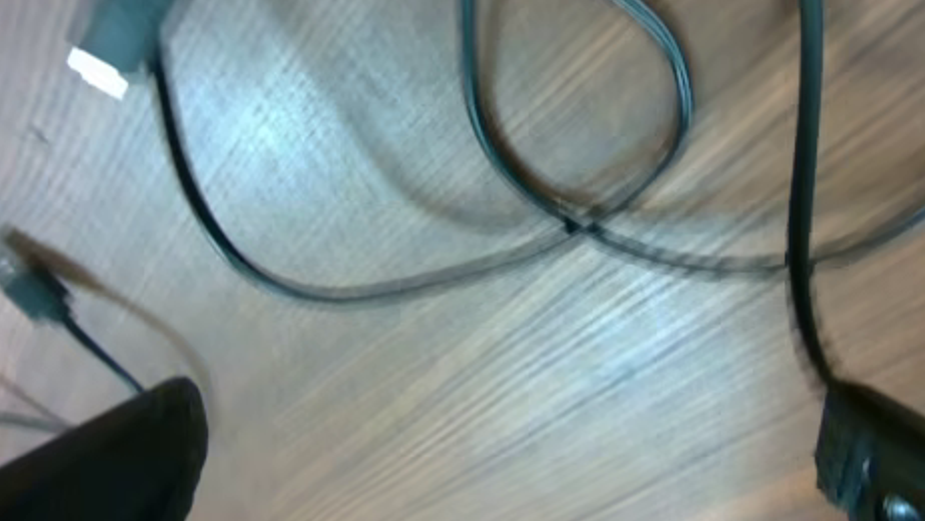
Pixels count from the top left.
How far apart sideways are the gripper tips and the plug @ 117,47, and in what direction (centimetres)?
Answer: left: 10.1
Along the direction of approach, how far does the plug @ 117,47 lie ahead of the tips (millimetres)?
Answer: 86
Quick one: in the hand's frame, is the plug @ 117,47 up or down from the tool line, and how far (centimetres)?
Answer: up: 3.4
